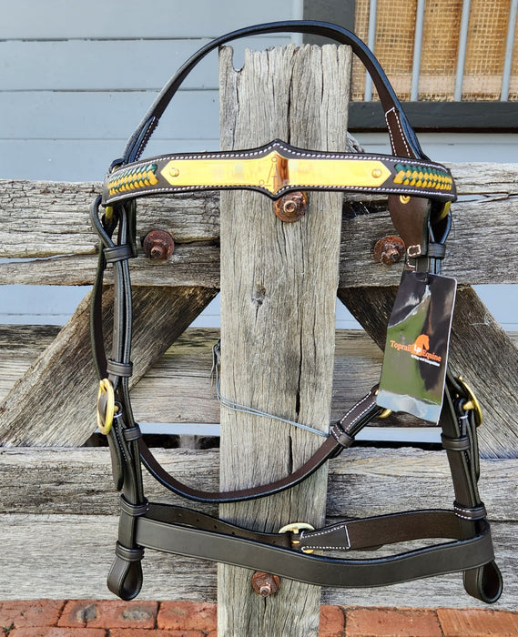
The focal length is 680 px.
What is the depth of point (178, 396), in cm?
82.6
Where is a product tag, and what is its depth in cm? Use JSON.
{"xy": [418, 345], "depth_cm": 60.0}
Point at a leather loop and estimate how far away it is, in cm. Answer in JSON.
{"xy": [126, 572], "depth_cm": 66.8}
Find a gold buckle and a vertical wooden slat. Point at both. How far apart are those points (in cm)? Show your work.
Gold buckle: pixel (106, 406), depth ≈ 63.9 cm
Vertical wooden slat: pixel (278, 318), depth ≈ 69.3 cm
Offset across the image ≈ 18.2 cm
Depth offset = 69.3 − 63.9 = 5.4 cm
Total distance = √(offset across the image² + depth offset²) = √(18.2² + 5.4²) = 19.0 cm
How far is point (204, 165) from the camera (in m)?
0.595
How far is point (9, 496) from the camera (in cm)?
79.4
